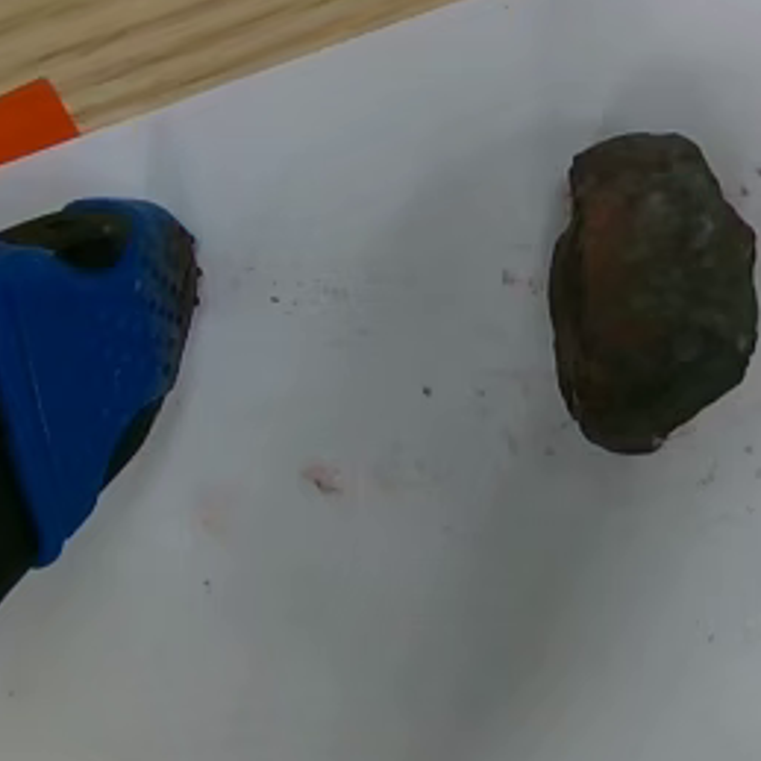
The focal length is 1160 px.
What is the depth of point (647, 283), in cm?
10.2
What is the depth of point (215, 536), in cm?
13.1
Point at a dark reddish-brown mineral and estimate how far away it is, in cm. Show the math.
Location: (656, 257)
Endpoints: (653, 136), (653, 448)
Span in pixels = 448 - 136 = 312 px
True span ≈ 3.0 cm
Depth = focal length · true span / span in pixels = 1160 · 3.0 / 312 = 11.2 cm
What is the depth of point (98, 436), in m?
0.102
